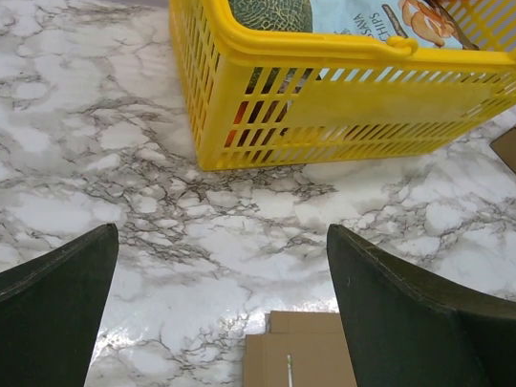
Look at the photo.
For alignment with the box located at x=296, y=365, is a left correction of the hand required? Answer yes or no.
No.
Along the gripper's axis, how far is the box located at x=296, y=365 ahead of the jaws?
Looks like 1.0 inches.
